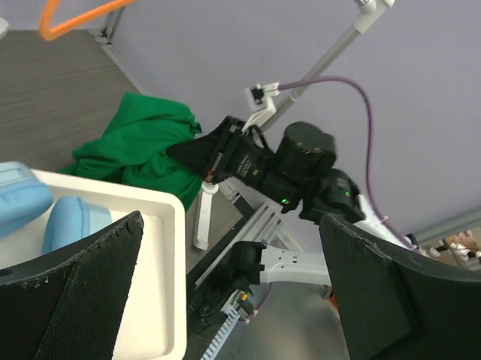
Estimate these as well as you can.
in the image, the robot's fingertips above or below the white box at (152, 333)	above
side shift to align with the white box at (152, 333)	0.091 metres left
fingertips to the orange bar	0.302 metres
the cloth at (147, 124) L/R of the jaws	left
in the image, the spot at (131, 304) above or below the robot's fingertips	below
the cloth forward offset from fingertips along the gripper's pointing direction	0.275 metres
